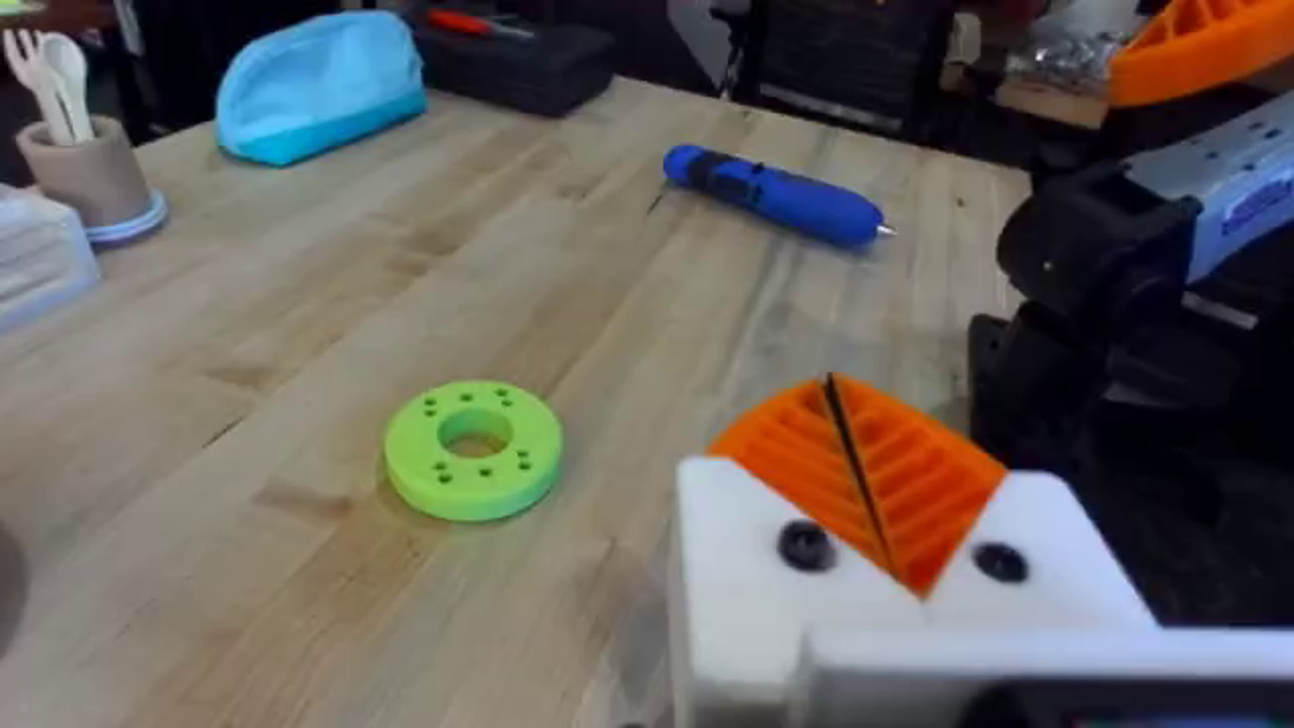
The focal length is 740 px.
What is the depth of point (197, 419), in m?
0.386
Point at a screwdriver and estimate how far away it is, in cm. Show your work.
Location: (775, 197)
Opposite edges: (664, 158), (884, 232)
Span in the image = √((884 − 664)² + (232 − 158)²) = 232 px
True span ≈ 20.9 cm
Depth = focal length × true span ÷ span in the image = 740 × 20.9 ÷ 232 = 66.7 cm
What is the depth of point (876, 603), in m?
0.098
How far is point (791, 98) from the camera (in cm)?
177.8
